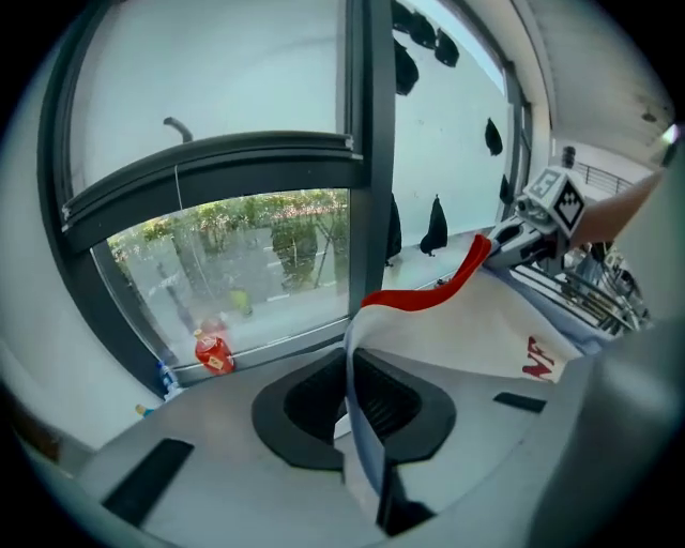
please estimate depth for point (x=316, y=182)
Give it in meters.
Point (x=316, y=182) sits about 0.360 m away.

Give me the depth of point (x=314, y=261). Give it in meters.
0.535 m, roughly.

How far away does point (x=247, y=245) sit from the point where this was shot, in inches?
The camera is 16.3 in from point (x=247, y=245).

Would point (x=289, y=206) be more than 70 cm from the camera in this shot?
No

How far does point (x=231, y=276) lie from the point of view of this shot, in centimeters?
That's 42.8 cm.

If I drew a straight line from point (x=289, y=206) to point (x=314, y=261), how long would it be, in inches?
Around 7.8 in.

